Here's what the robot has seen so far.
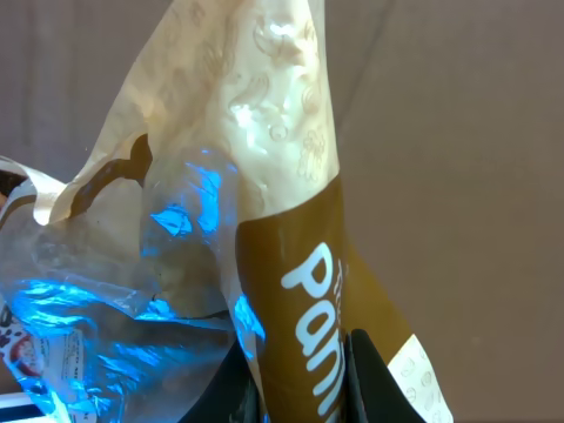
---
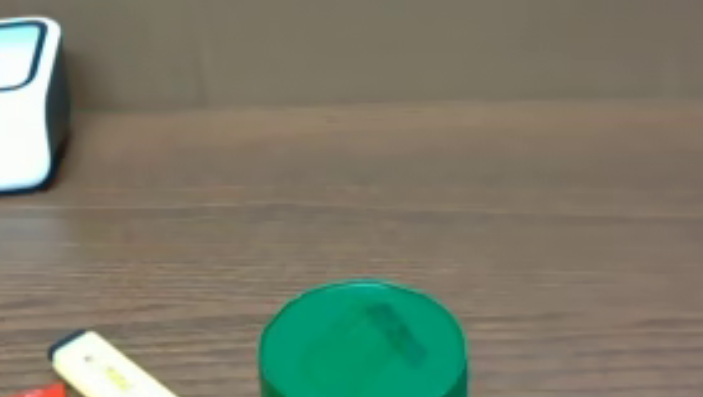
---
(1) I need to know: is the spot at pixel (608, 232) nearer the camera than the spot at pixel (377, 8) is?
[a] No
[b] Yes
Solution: b
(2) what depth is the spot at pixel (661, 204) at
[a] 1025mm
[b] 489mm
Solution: b
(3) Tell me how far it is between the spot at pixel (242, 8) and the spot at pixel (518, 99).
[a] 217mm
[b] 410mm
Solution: a
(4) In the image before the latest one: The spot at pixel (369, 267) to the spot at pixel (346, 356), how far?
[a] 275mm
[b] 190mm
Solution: b
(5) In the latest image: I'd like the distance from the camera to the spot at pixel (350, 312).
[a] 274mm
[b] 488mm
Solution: a
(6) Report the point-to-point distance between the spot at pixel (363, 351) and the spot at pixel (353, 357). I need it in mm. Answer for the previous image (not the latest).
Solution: 3mm
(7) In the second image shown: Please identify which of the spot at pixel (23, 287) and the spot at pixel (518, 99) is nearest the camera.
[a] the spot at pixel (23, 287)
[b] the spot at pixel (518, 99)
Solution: a
